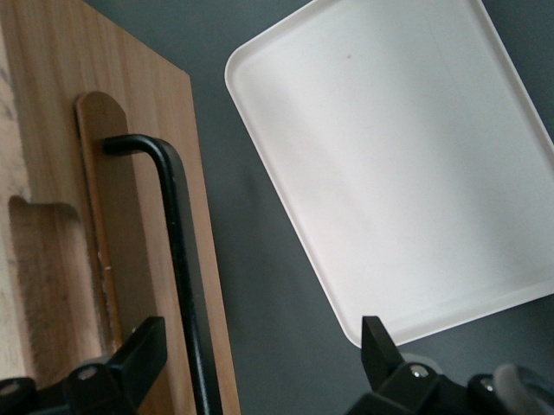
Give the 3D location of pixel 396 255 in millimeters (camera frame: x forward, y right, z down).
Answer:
(377, 130, 54)

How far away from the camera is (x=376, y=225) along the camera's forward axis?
0.379 metres

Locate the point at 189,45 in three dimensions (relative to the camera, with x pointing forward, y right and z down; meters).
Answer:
(0.411, -0.114, -0.202)

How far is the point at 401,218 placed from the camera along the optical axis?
373mm

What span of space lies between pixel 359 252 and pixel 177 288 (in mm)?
279

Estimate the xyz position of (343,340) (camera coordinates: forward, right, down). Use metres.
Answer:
(0.400, 0.075, 0.159)

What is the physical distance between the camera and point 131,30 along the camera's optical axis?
42.6cm

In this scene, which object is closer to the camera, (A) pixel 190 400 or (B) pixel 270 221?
(A) pixel 190 400

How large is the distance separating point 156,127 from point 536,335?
0.424 meters

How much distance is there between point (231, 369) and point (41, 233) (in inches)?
7.09

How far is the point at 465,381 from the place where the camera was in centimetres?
37.3

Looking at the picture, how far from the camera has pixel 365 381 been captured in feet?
1.305

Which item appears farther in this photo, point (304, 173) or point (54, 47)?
point (304, 173)

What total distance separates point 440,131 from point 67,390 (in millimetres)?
377

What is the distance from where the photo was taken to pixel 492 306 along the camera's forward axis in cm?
36.0

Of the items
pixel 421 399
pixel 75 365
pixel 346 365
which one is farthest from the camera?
pixel 346 365

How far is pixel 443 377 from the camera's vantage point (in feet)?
0.326

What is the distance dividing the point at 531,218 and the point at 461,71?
6.74 inches

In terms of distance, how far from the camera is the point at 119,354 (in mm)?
110

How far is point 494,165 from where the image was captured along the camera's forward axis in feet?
1.145

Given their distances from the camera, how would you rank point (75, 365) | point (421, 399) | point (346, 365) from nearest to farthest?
point (421, 399) < point (75, 365) < point (346, 365)

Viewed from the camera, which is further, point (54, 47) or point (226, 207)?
point (226, 207)

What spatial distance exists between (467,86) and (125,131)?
343mm
